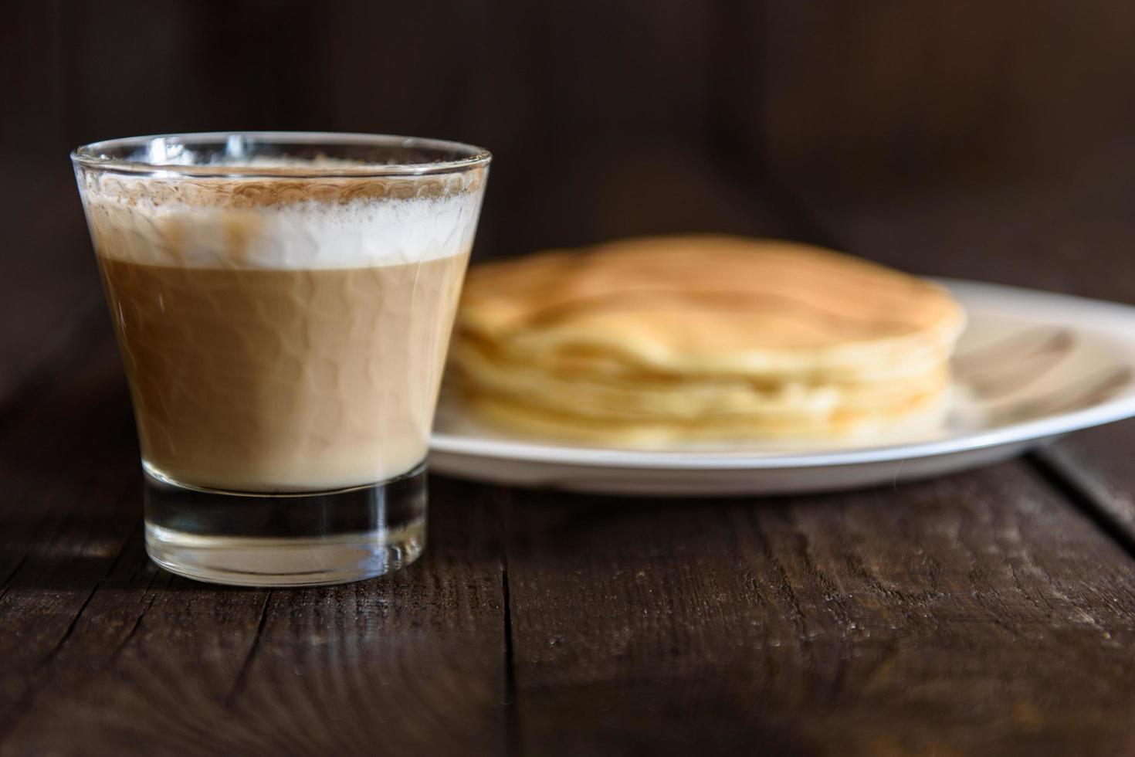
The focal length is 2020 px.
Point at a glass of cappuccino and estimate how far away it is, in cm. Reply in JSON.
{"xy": [282, 340], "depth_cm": 39.6}
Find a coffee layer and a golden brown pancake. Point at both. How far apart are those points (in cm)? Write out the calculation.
Coffee layer: at (284, 370), depth ≈ 39.9 cm
Golden brown pancake: at (702, 340), depth ≈ 49.5 cm
Offset across the image ≈ 8.9 cm
Depth offset = 49.5 - 39.9 = 9.6 cm
Distance = sqrt(offset across the image^2 + depth offset^2) = sqrt(8.9^2 + 9.6^2) = 13.1 cm
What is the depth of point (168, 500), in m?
0.408
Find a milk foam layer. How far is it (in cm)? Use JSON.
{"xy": [286, 220], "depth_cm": 38.4}
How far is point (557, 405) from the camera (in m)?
0.502
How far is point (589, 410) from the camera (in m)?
0.500
